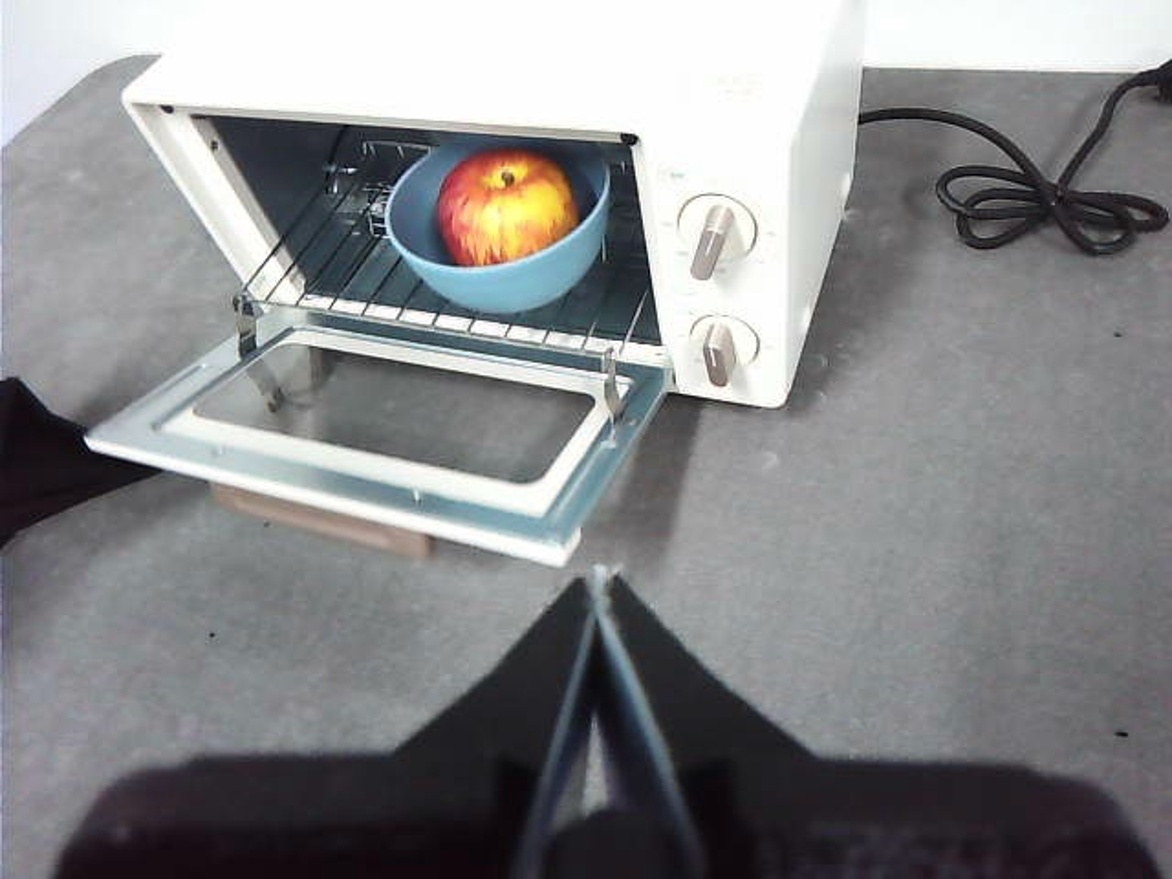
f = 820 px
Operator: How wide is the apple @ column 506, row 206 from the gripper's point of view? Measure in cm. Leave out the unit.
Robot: 7.1
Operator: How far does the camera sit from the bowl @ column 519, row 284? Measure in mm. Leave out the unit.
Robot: 423
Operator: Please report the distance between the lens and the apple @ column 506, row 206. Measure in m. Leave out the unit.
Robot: 0.421
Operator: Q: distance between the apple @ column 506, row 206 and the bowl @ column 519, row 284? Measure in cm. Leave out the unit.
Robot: 4.0
